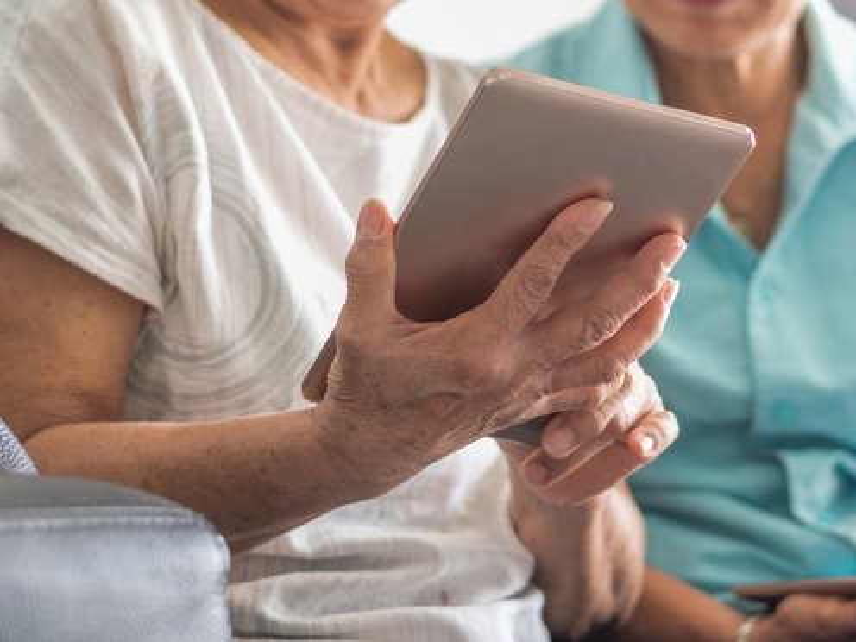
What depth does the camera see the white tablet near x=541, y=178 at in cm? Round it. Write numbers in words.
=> Ninety-nine centimetres.
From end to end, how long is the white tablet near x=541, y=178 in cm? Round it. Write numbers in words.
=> Twenty centimetres.
